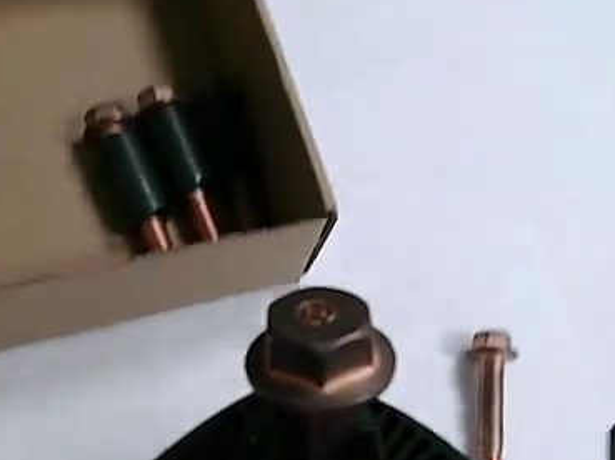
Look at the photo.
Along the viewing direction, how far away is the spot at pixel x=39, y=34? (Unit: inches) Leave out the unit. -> 12.9
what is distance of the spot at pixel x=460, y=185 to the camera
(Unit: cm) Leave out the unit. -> 34.6
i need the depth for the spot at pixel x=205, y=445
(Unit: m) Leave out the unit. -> 0.113
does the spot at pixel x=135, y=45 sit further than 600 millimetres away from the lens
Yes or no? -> No.
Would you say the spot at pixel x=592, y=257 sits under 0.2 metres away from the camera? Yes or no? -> No.
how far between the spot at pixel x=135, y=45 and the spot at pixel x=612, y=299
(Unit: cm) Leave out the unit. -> 23.9
